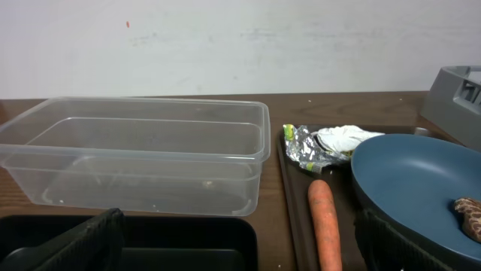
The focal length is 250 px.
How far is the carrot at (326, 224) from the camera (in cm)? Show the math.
Real size ≈ 2.5 cm
Opposite edges: (314, 227), (337, 223)
Size in the image = √((337 − 314)² + (227 − 223)²) = 23 px
Depth = focal length × real size / size in the image = 250 × 2.5 / 23 = 27.2 cm
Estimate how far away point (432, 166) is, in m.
0.350
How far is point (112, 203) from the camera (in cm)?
30.1
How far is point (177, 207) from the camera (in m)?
0.296
